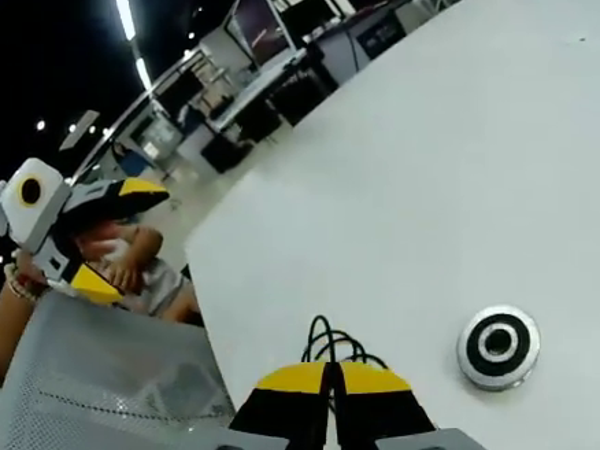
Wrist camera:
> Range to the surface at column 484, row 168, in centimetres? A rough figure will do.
20 cm or so.
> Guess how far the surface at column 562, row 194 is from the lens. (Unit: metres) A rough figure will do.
Its depth is about 0.14 m.
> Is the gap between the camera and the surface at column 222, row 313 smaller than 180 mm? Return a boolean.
false
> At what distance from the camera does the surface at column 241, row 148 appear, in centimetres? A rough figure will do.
The depth is 375 cm.
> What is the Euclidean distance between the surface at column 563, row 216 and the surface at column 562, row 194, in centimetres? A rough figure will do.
It comes to 2 cm.
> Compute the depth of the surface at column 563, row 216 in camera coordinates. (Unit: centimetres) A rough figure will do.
That's 13 cm.
